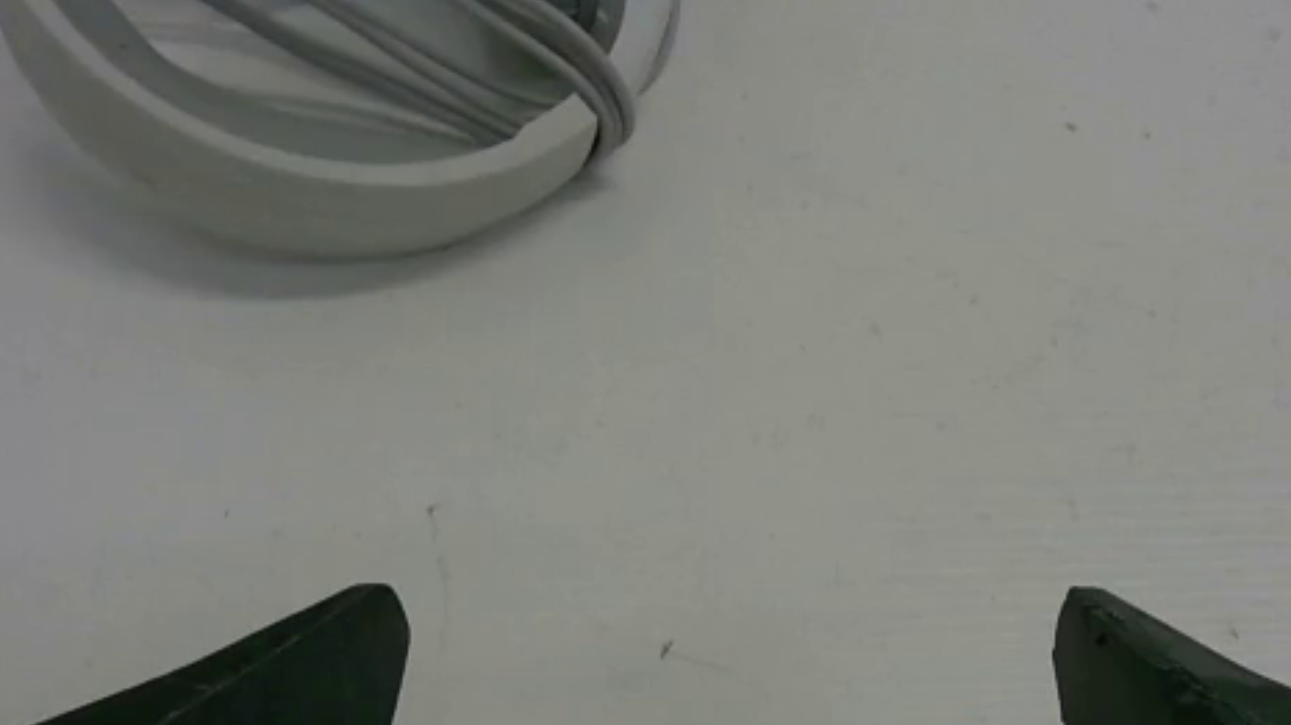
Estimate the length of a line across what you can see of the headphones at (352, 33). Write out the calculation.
True size: about 16.7 cm
Edge pixels: (6, 33), (670, 33)
Apparent size = 670 - 6 = 664 px
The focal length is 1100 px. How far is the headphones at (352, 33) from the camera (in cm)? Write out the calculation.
Depth = focal length * true size / apparent size = 1100 * 16.7 / 664 = 27.7 cm
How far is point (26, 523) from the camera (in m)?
0.260
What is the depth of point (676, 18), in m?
0.372
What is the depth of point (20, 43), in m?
0.265
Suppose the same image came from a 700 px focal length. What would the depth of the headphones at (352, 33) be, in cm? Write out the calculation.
Depth = focal length * true size / apparent size = 700 * 16.7 / 664 = 17.6 cm
